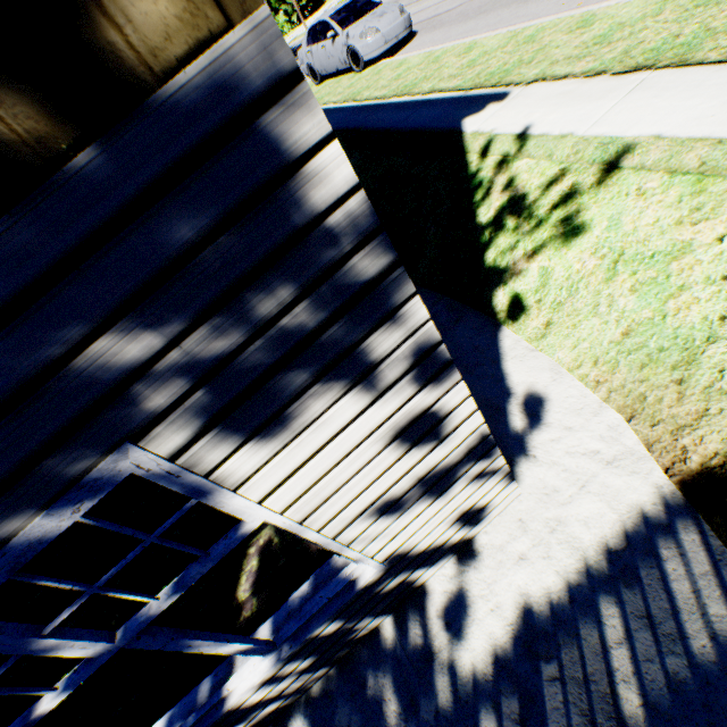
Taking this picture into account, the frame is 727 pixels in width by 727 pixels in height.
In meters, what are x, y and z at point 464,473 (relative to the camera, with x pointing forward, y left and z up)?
(2.52, -0.70, -0.76)

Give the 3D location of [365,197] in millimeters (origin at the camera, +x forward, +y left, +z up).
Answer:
(1226, -6, 561)

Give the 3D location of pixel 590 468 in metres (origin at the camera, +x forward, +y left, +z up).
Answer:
(3.08, -1.92, -0.89)

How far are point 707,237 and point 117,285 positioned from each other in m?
4.08

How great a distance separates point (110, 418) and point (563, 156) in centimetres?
490

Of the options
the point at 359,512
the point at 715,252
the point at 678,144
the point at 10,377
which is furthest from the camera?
the point at 678,144

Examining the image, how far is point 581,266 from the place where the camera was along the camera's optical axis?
3689 millimetres

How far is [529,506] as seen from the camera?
10.3ft

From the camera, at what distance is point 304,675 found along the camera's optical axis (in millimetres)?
2930

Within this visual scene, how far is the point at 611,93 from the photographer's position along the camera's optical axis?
4.23 m

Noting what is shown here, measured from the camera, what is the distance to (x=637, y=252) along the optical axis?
332cm

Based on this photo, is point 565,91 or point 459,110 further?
point 459,110

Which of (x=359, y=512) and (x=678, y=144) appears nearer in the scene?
(x=359, y=512)

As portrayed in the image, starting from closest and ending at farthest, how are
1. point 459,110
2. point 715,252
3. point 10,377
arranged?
point 10,377 < point 715,252 < point 459,110

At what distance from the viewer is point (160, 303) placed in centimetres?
109

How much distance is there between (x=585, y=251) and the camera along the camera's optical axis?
12.1 feet

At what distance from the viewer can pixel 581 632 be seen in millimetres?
2525

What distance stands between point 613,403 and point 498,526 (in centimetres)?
151

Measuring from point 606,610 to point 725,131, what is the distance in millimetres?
3998

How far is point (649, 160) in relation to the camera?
3402 millimetres

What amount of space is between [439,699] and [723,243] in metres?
4.12

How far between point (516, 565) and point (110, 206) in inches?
134

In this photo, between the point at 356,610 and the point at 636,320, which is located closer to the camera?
the point at 356,610
